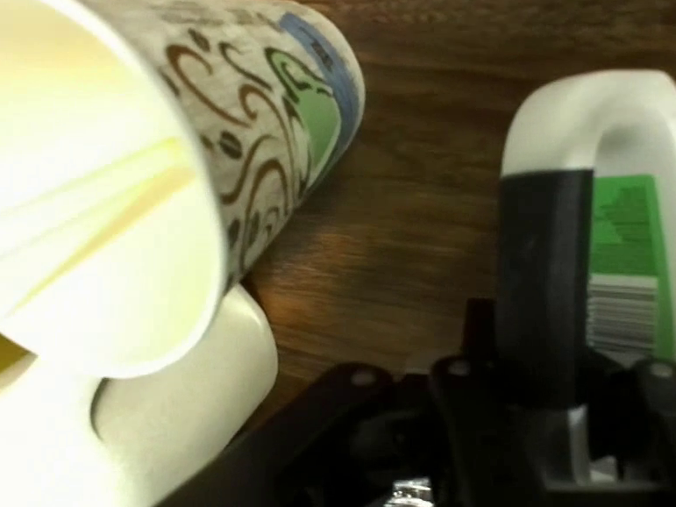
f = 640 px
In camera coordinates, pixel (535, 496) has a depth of 3.2 in.
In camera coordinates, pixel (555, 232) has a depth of 4.6 in.
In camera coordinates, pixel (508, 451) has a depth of 3.6 in.
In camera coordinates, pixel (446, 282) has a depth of 9.6 in.
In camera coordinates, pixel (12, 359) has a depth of 10.9 in.
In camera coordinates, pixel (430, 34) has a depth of 8.2 in.
